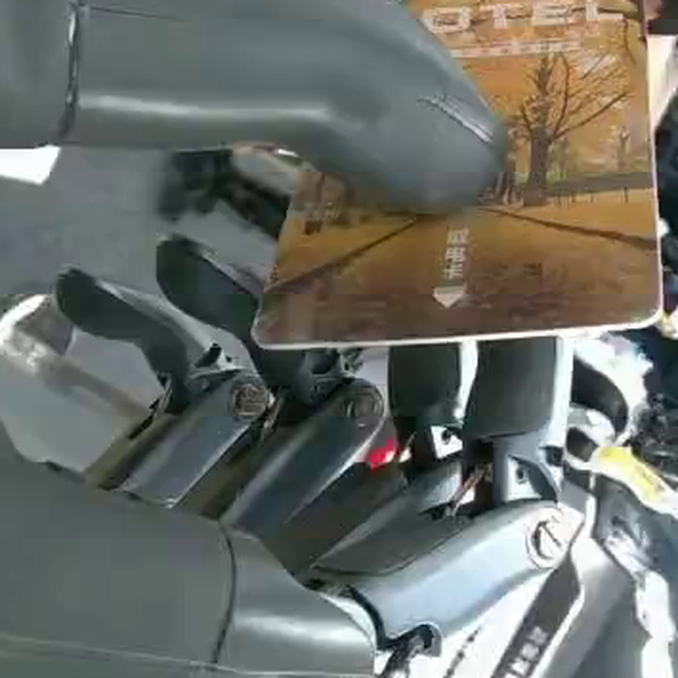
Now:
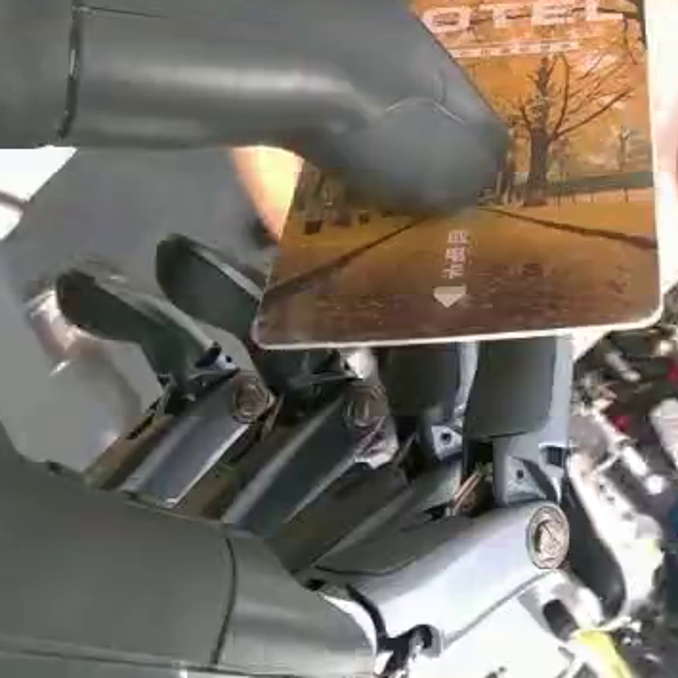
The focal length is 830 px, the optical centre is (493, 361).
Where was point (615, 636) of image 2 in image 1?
[630, 445]
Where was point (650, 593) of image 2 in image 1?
[646, 397]
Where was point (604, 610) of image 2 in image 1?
[612, 424]
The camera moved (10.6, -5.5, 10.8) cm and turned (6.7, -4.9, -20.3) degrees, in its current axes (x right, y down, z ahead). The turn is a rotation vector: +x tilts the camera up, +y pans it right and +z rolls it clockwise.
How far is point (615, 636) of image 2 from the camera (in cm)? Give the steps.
In image 1: (630, 445)
Lens distortion: small
Without the rotation = (630, 445) rotated by (-6.7, 4.9, 20.3) degrees = (650, 602)
Parallax in x = 650 − 615 = 35 px
Pixels from centre = 650 − 493 = 157 px
Depth = (focal length × move right − pixels from centre × move ahead) ÷ parallax = (830 × 10.6 − 157 × 10.8) ÷ 35 = (8798 − 1695.6) ÷ 35 = 7102.4 ÷ 35 = 202.9 cm
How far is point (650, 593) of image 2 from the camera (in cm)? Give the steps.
In image 1: (646, 397)
Lens distortion: small
Without the rotation = (646, 397) rotated by (-6.7, 4.9, 20.3) degrees = (682, 561)
Parallax in x = 682 − 650 = 32 px
Pixels from centre = 682 − 493 = 189 px
Depth = (focal length × move right − pixels from centre × move ahead) ÷ parallax = (830 × 10.6 − 189 × 10.8) ÷ 32 = (8798 − 2041.2) ÷ 32 = 6756.8 ÷ 32 = 211.2 cm
